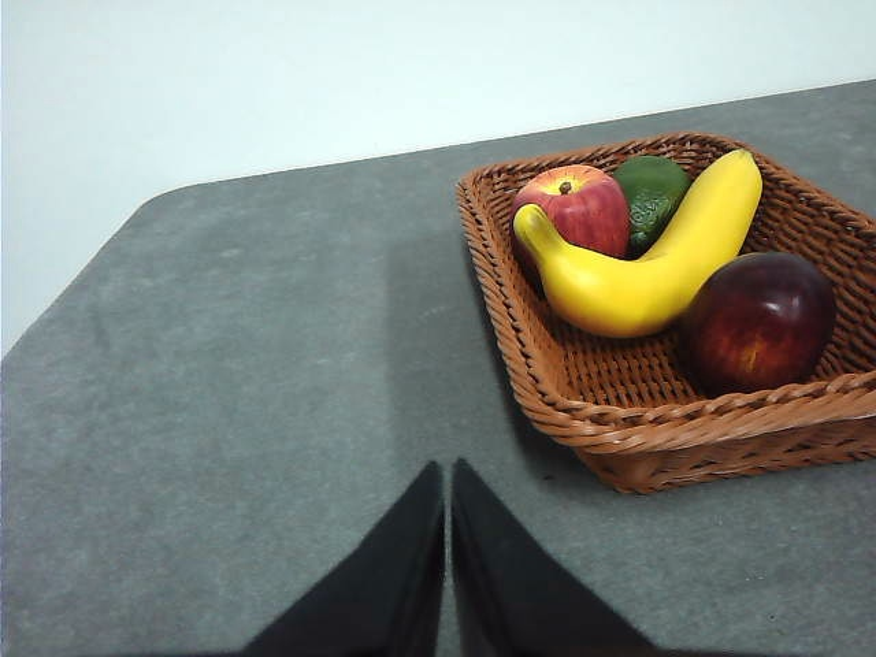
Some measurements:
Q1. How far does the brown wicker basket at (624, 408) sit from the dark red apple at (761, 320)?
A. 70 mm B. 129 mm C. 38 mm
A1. A

